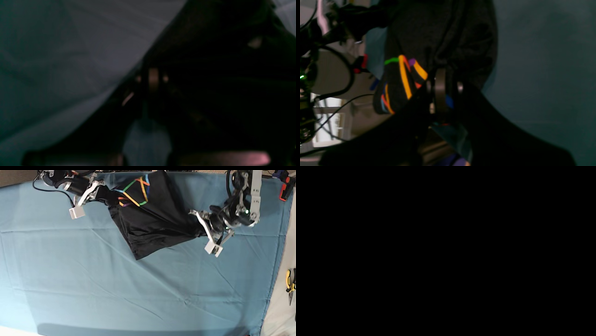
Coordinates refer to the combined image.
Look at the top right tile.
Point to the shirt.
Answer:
(438, 34)

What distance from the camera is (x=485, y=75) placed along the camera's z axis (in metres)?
0.144

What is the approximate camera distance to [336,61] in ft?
3.552

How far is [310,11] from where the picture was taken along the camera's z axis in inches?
46.74

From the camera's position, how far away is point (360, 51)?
613mm

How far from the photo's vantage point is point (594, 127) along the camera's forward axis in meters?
0.089
